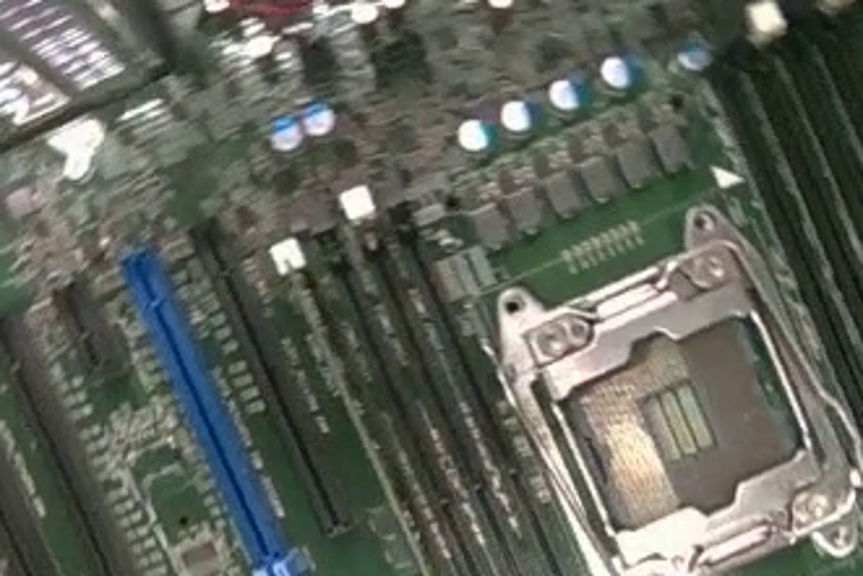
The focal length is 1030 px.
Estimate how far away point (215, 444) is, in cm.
27.4
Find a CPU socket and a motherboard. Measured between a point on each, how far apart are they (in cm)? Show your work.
CPU socket: at (679, 413), depth ~ 27.8 cm
Motherboard: at (486, 381), depth ~ 27.9 cm
Offset in the image plane ~ 5.3 cm
Depth offset = 27.9 - 27.8 = 0.1 cm
Straight-line distance = sqrt(offset in the image plane**2 + depth offset**2) = sqrt(5.3**2 + 0.1**2) = 5.3 cm
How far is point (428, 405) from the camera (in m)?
0.279
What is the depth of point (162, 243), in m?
0.280
